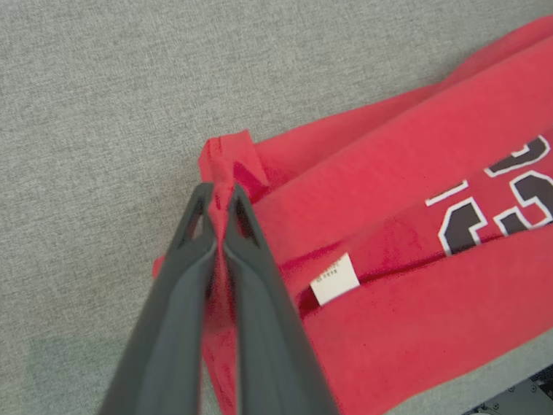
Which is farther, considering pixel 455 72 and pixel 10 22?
pixel 455 72

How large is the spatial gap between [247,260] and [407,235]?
14.8cm

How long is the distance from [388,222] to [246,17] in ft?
0.439

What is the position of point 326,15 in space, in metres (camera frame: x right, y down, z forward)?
(0.028, -0.107, 0.197)

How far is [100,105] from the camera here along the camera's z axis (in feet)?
0.521

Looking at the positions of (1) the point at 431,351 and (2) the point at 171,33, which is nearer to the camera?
(2) the point at 171,33

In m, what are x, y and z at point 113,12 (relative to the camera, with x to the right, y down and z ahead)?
(-0.083, -0.101, 0.163)

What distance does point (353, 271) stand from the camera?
7.51 inches

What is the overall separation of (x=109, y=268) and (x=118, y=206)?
1.16 inches

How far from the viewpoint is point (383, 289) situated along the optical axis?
0.627ft

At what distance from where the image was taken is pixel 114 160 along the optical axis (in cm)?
16.0

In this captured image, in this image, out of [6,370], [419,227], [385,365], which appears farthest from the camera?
[419,227]

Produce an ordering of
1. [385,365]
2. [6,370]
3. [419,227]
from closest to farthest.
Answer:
[6,370] < [385,365] < [419,227]

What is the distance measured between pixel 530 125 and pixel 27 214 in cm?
23.8

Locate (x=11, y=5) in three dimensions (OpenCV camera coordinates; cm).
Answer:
(-13.3, -10.2, 14.8)

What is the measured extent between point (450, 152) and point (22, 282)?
20.4cm

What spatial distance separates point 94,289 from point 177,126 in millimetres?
88

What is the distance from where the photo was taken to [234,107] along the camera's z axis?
179 mm

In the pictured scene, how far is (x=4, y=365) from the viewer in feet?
0.478

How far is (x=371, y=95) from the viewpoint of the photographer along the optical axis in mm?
202

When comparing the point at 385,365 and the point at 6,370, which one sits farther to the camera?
the point at 385,365

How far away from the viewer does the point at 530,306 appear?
21.8cm

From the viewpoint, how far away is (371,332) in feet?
0.609
